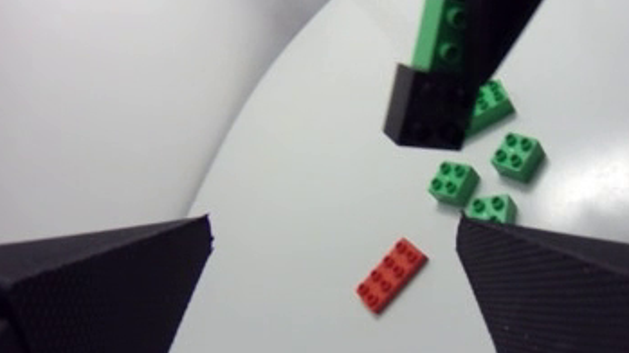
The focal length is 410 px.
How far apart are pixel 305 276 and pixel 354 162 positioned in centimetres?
14.2

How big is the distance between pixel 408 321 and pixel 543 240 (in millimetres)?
252

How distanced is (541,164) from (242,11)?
0.850 meters

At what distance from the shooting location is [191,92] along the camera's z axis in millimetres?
818

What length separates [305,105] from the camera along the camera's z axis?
65.1 cm

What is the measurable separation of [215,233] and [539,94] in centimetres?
48.3

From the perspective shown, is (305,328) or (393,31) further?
(393,31)

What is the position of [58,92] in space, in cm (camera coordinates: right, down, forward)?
(-45.6, -13.2, 61.3)

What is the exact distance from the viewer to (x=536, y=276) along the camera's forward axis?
0.231ft

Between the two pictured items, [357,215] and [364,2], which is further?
[364,2]

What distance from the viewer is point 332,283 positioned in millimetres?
385

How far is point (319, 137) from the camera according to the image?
1.843 ft

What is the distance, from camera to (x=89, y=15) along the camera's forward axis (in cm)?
66.4

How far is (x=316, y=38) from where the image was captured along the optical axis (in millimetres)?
803

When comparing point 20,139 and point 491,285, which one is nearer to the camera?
point 491,285

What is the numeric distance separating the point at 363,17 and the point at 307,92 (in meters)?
0.180

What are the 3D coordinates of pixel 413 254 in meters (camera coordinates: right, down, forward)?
(0.079, 0.065, 0.321)

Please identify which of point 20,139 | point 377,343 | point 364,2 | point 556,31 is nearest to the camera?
point 377,343

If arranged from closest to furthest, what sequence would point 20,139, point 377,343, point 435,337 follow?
point 435,337 < point 377,343 < point 20,139

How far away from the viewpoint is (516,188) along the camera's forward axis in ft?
0.974

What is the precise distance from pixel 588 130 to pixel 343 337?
0.265 meters

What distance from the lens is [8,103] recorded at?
540 mm

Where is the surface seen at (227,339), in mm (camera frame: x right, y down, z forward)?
(-100, 192, 444)
